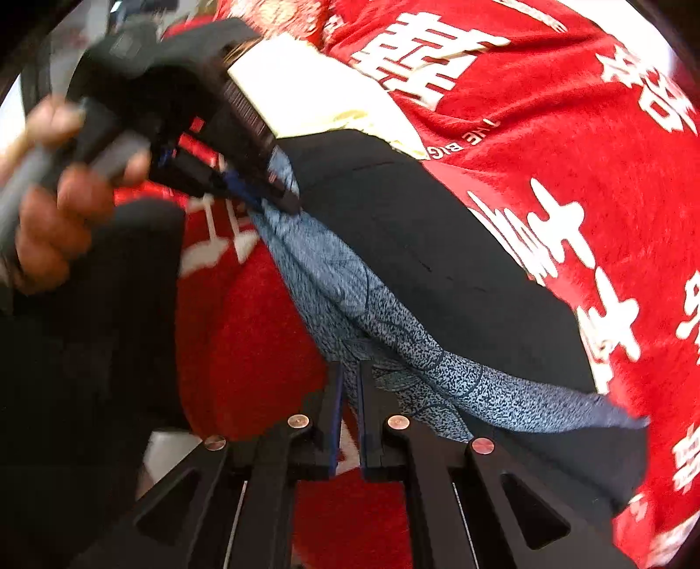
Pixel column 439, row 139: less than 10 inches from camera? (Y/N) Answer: N.
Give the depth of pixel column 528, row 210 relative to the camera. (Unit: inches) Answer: 14.7
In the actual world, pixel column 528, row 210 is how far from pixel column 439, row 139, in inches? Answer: 8.7
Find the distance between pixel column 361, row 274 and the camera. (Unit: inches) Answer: 5.7
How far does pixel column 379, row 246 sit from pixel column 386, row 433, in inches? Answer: 4.3
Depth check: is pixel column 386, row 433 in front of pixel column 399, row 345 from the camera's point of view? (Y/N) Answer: Y.
